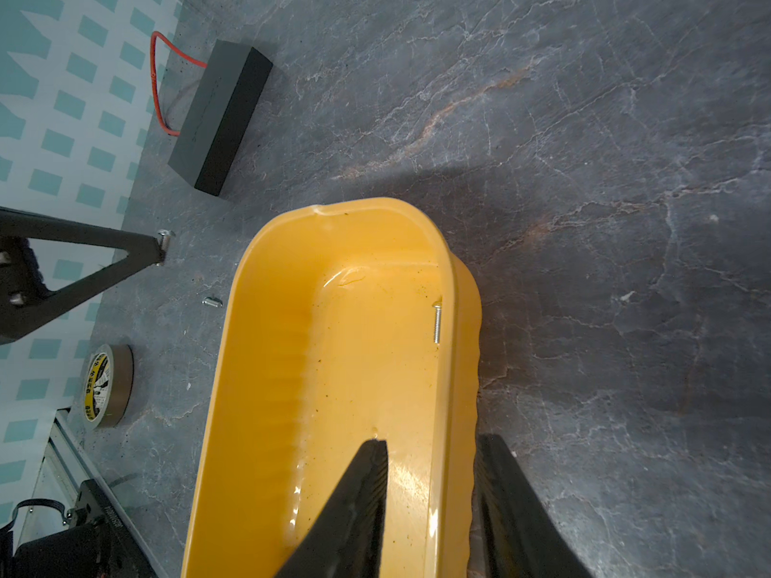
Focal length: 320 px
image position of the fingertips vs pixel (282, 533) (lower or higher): higher
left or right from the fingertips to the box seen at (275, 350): left
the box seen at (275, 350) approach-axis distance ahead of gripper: 13.7 cm
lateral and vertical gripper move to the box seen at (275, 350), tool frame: left by 12.1 cm and down by 6.8 cm
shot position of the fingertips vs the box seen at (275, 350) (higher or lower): lower
